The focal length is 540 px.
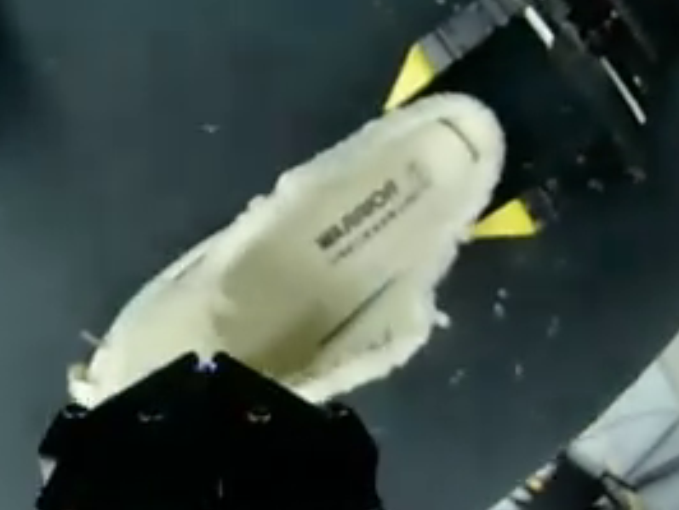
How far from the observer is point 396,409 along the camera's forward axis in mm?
300

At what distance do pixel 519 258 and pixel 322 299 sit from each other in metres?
0.120

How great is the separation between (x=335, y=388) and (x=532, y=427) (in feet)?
0.539

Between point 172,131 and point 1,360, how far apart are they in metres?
0.188

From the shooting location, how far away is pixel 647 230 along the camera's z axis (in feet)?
1.018

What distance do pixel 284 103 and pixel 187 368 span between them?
236 mm

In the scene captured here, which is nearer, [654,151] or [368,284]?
[368,284]

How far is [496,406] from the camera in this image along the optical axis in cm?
30.1

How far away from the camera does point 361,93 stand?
0.311 metres

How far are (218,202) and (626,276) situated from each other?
0.258m

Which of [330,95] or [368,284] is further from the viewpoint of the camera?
[330,95]

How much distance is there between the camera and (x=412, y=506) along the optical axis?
0.297 metres

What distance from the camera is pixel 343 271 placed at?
279 mm

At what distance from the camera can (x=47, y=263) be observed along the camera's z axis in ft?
0.987

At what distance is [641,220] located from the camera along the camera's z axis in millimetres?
310

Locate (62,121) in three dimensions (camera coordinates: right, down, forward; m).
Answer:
(-0.177, -0.084, 0.307)

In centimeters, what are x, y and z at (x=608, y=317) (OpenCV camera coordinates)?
(17.0, 4.4, 30.7)

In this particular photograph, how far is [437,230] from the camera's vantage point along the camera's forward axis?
10.78 inches

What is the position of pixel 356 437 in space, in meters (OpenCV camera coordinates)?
(0.004, 0.032, 0.093)

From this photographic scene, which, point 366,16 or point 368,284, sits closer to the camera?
point 368,284

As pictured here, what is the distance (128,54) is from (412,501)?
33.0 cm
